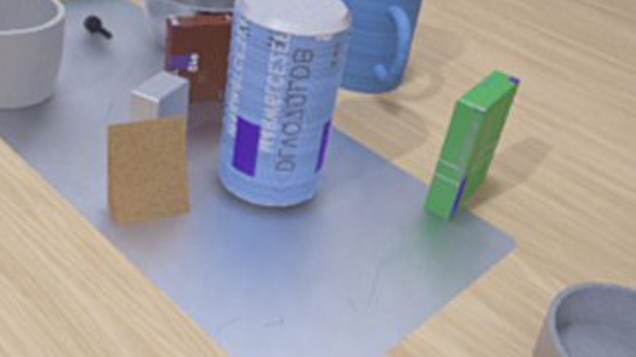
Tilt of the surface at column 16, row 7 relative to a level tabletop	86 deg
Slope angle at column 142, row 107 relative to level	89 deg
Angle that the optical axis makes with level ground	35 deg
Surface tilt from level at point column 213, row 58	90 deg
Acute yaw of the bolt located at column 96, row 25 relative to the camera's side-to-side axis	45 deg
